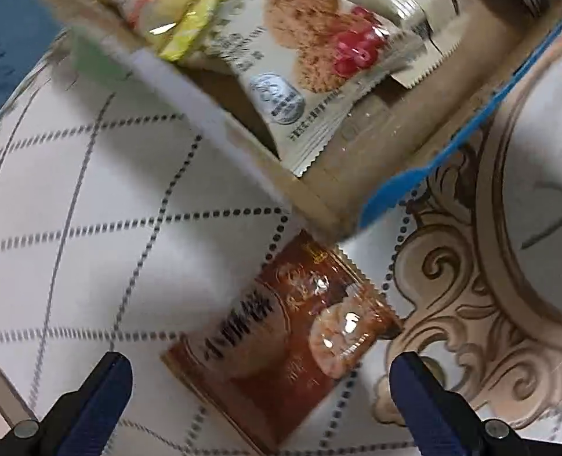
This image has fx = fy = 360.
What's the camera's distance to the checked tablecloth at (94,232)? Tell me briefly. Answer: Looks like 165 millimeters.
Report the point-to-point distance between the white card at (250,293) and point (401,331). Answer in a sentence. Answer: I can't find the white card in this picture.
Are the camera and point (512,349) less than 60 millimeters apart? Write 1 for yes and 0 for no. Answer: 0
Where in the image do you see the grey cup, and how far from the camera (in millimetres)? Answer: No grey cup in view, so I can't say.
Give a pixel on the brown biscuit packet, and its distance along the optical axis in millimetres. Answer: (280,342), 145 millimeters
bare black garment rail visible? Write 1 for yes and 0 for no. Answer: 0
